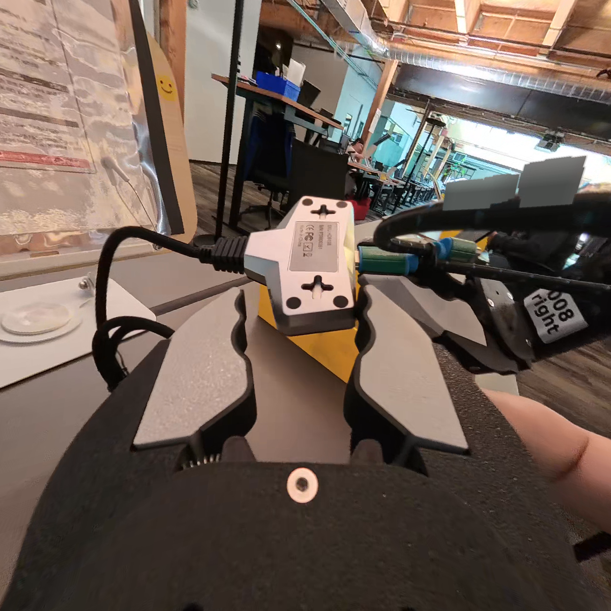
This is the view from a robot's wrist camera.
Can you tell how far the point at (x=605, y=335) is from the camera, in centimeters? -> 15.9
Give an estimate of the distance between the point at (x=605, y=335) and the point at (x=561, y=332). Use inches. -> 0.8
